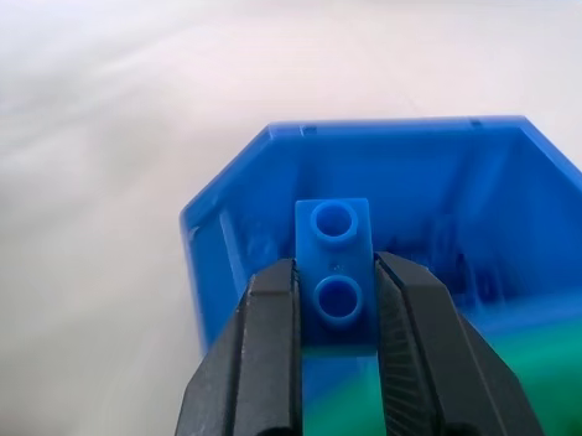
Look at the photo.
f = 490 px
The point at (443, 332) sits 7 centimetres from the camera.
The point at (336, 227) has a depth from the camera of 10 centimetres.
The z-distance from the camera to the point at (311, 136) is 21 centimetres.
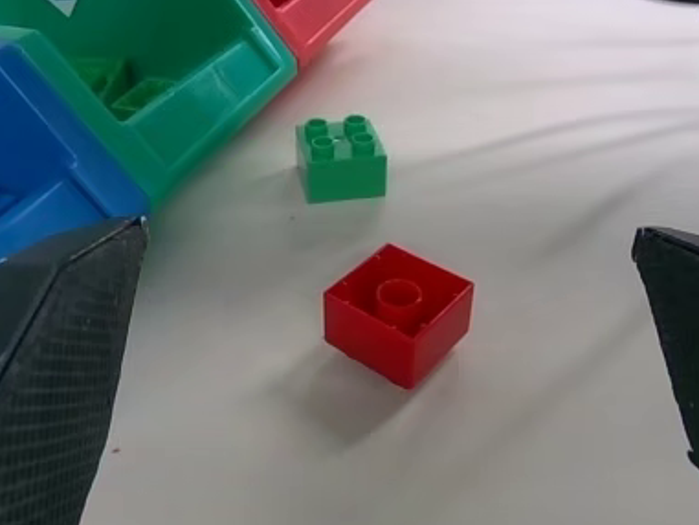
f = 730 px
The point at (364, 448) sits 20 centimetres from the camera.
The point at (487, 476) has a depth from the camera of 19 centimetres.
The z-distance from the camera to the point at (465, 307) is 21 centimetres.
